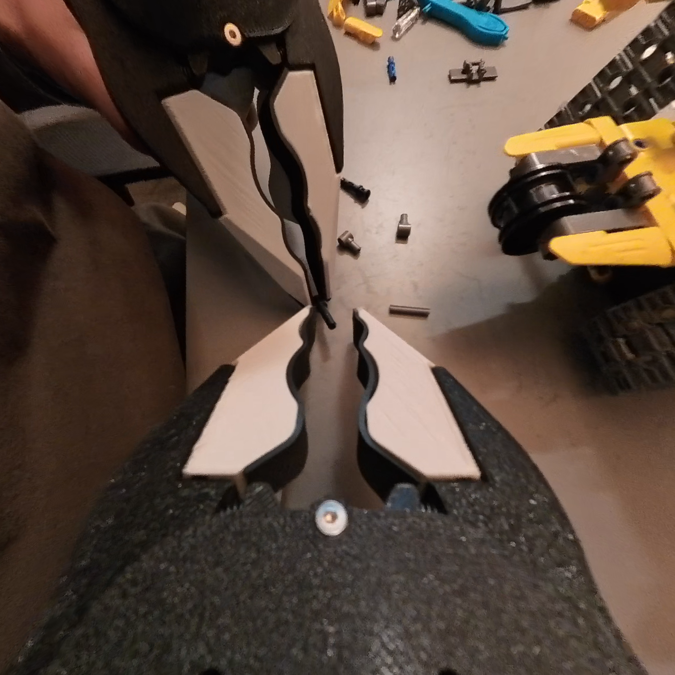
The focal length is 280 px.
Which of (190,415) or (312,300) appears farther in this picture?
(312,300)

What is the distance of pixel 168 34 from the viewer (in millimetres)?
94

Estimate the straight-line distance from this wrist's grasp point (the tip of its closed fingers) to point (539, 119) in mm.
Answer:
228

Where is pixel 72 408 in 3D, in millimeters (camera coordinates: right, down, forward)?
(-116, 31, 124)

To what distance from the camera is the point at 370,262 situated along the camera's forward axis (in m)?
0.183

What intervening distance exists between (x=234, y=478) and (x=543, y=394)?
0.162 meters

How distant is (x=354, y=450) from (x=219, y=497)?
3.87 inches

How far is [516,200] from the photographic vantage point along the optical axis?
0.111 meters

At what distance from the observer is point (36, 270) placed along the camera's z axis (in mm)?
131

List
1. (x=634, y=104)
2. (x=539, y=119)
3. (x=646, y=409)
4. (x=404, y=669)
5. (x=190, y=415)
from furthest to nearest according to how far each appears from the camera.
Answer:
(x=539, y=119), (x=646, y=409), (x=634, y=104), (x=190, y=415), (x=404, y=669)

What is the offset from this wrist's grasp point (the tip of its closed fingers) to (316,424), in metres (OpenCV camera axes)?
(-0.011, 0.061, -0.001)

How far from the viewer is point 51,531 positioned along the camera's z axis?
10.6cm

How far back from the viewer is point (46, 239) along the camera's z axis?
141 mm

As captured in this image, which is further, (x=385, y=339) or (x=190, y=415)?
(x=385, y=339)

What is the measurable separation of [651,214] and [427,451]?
0.119 metres

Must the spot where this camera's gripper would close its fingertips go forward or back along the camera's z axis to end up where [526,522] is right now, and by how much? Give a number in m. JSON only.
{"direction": "back", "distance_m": 0.098}

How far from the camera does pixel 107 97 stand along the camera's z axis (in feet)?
0.402

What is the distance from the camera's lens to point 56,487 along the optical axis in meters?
0.111

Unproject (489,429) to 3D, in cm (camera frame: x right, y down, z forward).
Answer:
(4.0, 2.4, 7.4)

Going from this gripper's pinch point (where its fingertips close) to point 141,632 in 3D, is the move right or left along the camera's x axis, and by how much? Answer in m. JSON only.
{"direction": "left", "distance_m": 0.027}

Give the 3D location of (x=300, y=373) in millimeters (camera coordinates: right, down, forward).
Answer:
(-14, 13, 105)

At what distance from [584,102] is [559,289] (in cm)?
9.5

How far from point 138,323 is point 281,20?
15.5cm

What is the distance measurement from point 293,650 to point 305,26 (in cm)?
18.9

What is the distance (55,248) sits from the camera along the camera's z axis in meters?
0.144

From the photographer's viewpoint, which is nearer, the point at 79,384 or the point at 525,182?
the point at 525,182

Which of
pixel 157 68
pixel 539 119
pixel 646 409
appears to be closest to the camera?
pixel 157 68
